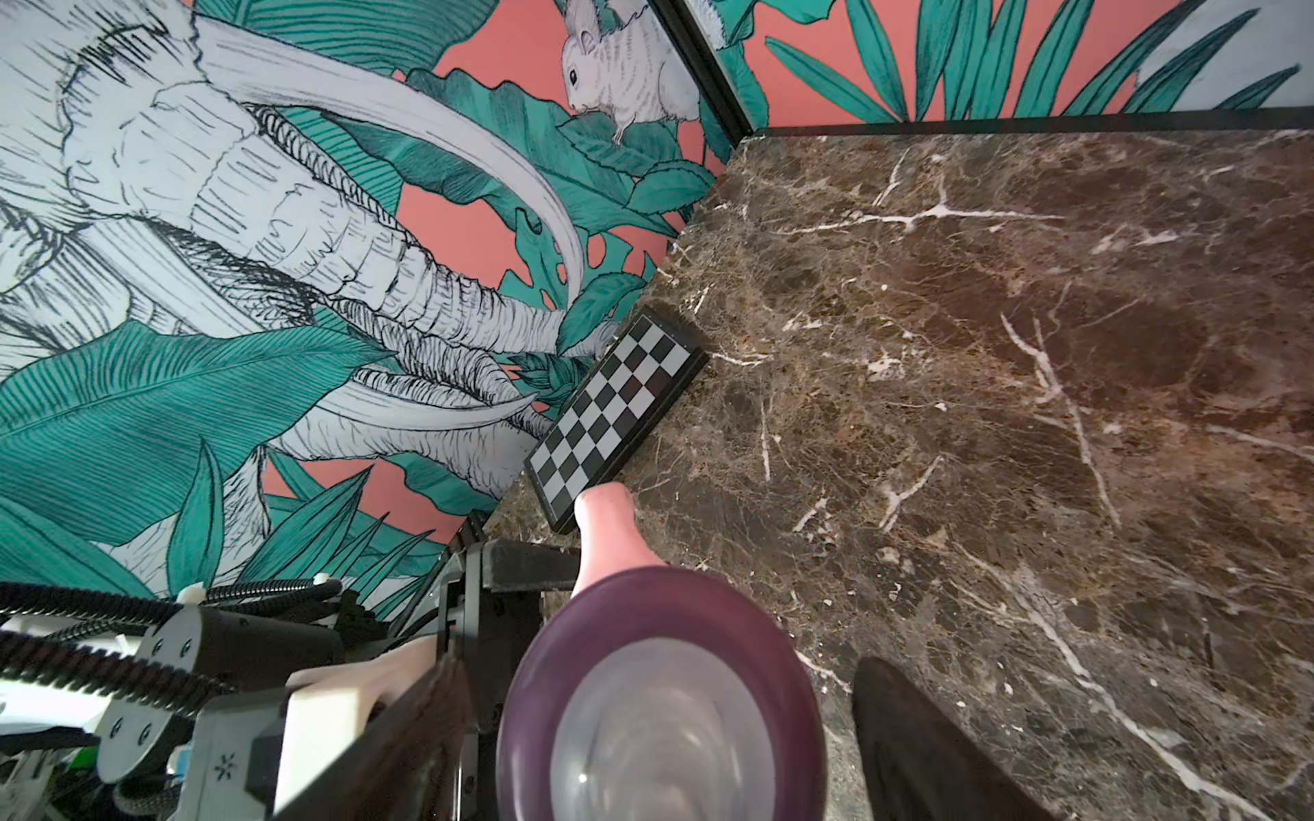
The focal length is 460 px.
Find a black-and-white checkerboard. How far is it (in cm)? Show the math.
Position in the image: (654, 357)
Opposite edges: (539, 499), (679, 327)
Size in the image = √((679 − 539)² + (499 − 327)²) = 222 px
Actual size ≈ 27.9 cm
Distance from the camera = focal length × actual size / size in the image = 460 × 27.9 / 222 = 57.8 cm
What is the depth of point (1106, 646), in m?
0.268
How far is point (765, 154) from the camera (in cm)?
65.5
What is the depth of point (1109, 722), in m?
0.256
